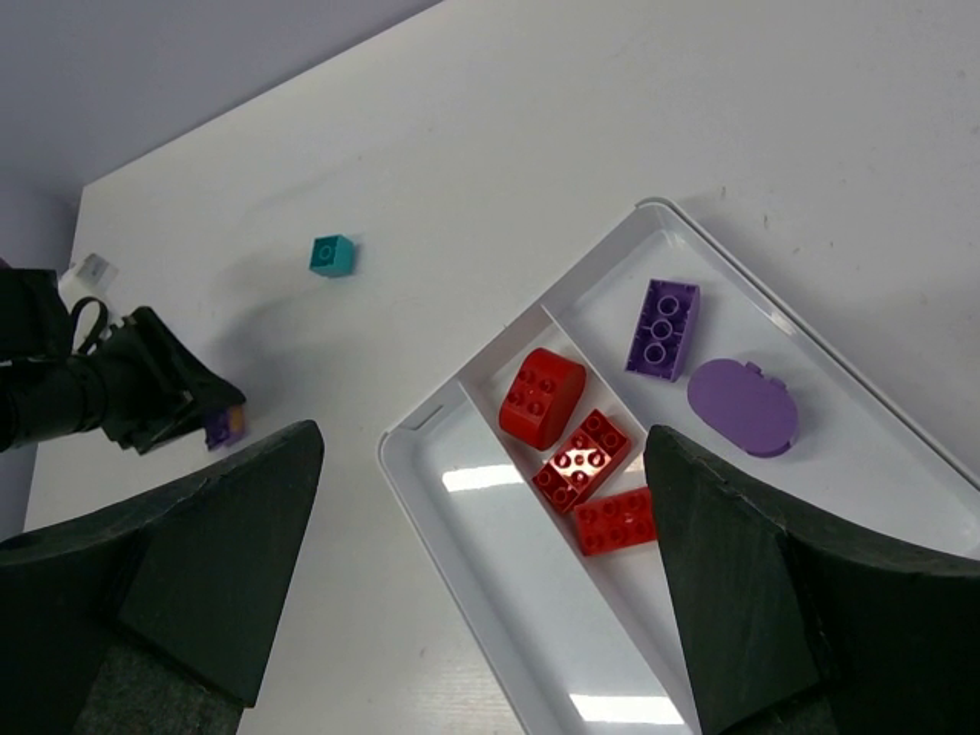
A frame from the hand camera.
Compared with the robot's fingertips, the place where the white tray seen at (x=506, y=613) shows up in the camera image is lower.
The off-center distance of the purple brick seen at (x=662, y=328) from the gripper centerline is 0.106 m to the right.
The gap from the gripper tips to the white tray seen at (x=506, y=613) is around 0.287 m.
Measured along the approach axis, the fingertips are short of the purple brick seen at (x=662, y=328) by 0.184 m.
